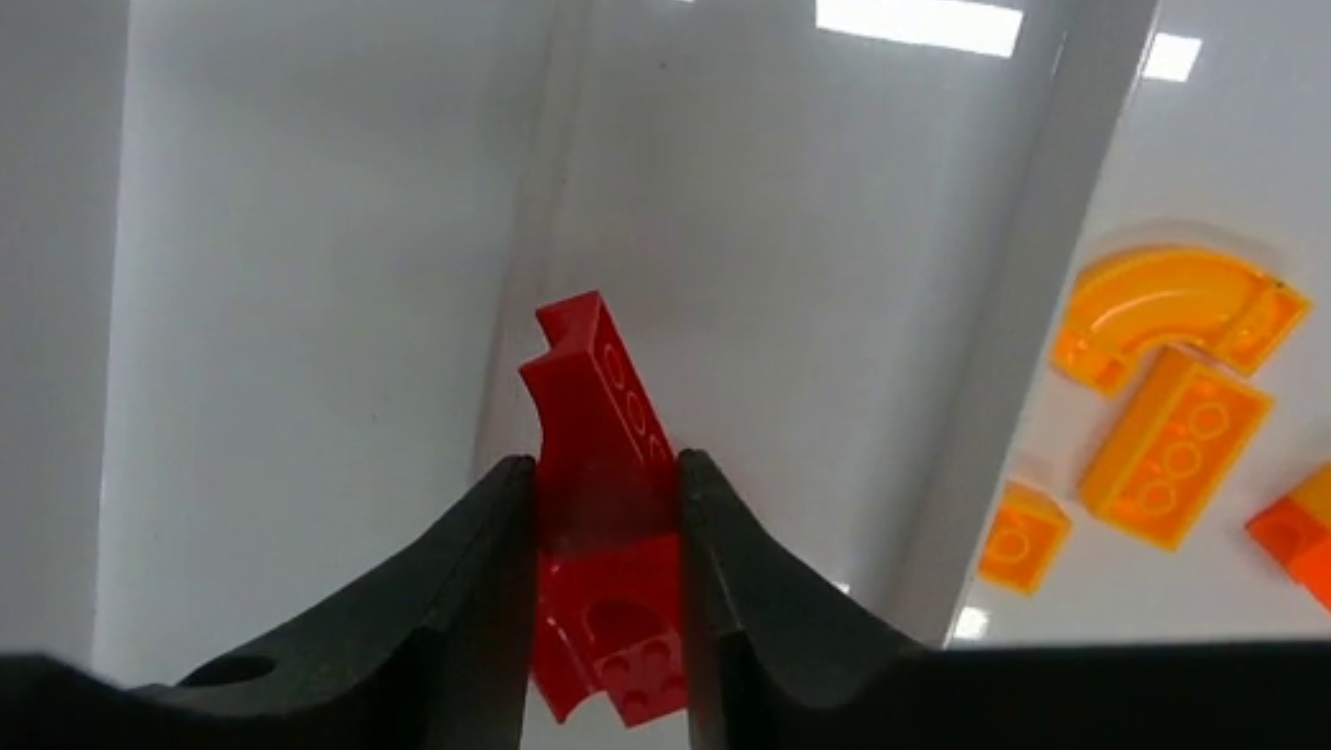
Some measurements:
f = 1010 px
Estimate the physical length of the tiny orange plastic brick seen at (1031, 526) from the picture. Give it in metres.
My estimate is 0.018 metres.
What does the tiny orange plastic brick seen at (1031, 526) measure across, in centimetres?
Looks like 1.2 centimetres.
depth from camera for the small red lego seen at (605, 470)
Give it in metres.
Looks like 0.143 metres.
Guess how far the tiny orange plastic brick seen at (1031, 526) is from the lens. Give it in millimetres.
179 millimetres from the camera.
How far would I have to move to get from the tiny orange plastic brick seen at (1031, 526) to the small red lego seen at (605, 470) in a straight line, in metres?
That's roughly 0.084 metres.
